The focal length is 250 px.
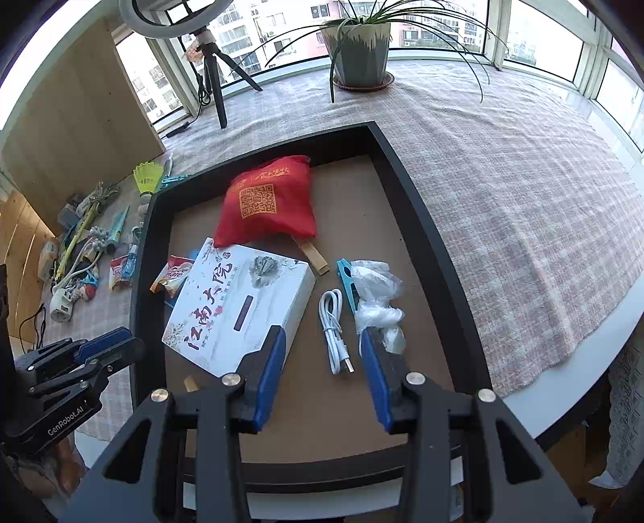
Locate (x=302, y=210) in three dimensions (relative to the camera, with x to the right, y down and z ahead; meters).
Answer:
(-0.021, -0.059, 0.250)

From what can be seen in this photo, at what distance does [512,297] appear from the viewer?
0.659ft

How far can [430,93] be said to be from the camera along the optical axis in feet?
1.204

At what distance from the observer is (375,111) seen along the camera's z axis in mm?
353

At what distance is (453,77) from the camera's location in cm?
39.8

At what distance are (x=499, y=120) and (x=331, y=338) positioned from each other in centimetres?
48.3

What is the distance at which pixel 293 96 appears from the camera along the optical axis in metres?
0.417

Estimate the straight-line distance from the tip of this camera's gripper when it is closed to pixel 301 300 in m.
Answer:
0.087

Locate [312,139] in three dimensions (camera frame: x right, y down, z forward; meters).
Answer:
(-0.013, -0.156, 0.274)

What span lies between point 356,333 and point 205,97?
1.845ft

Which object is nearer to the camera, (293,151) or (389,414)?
(389,414)

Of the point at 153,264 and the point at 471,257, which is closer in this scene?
the point at 471,257

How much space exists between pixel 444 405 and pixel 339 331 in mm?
149

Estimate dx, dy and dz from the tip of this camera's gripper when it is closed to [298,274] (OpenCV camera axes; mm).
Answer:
(-22, -31, 79)

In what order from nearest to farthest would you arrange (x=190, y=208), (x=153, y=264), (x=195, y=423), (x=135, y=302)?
1. (x=195, y=423)
2. (x=135, y=302)
3. (x=153, y=264)
4. (x=190, y=208)

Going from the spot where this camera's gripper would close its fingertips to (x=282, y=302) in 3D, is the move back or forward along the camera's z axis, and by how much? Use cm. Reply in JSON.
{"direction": "forward", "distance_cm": 7.0}

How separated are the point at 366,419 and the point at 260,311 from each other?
0.132m

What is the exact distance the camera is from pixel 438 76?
40.2cm

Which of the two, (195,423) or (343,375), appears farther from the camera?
(343,375)

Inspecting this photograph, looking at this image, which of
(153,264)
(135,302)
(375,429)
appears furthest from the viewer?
(153,264)

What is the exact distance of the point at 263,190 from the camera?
0.237m

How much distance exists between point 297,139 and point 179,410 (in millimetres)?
292

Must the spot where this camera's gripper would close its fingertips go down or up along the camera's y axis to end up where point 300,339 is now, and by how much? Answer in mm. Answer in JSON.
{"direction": "down", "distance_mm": 30}

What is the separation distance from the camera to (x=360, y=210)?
270mm

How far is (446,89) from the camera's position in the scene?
1.222ft

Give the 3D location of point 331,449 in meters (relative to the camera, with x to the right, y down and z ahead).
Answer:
(0.007, 0.161, 0.176)

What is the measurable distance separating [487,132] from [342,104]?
0.262m
